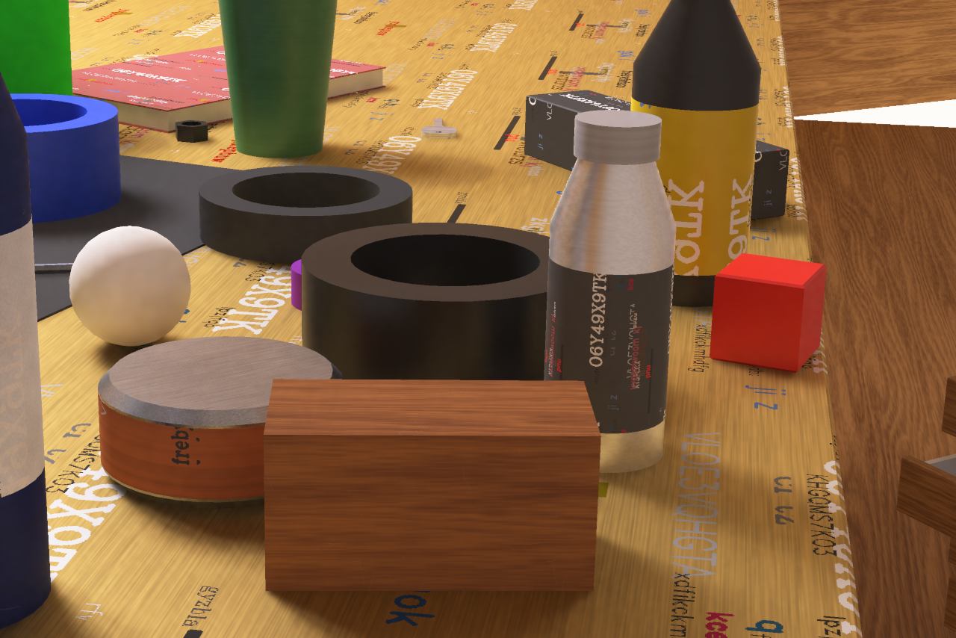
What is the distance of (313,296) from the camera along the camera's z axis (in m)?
0.696

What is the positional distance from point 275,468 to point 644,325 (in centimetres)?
15.5

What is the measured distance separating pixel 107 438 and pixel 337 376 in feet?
0.268

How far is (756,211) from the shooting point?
3.228 ft

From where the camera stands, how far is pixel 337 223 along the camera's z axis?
0.875m

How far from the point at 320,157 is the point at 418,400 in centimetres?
57.0

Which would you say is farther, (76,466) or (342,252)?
(342,252)

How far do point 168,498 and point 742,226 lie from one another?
0.339 meters

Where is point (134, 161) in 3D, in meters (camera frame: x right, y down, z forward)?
(-0.207, -0.094, 1.079)

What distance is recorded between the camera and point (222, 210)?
2.902ft

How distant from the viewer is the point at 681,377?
0.735 m

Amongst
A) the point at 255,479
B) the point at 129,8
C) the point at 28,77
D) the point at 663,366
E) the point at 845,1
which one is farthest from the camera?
the point at 845,1

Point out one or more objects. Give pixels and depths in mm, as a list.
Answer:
- ball (129, 286): 728 mm
- bottle (614, 284): 615 mm

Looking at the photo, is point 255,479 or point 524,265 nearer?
point 255,479

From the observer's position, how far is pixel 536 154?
111.7 centimetres

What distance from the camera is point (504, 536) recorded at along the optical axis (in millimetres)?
540

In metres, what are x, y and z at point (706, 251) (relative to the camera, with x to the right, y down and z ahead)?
(0.105, -0.031, 0.821)

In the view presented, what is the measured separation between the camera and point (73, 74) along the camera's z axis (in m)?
1.273
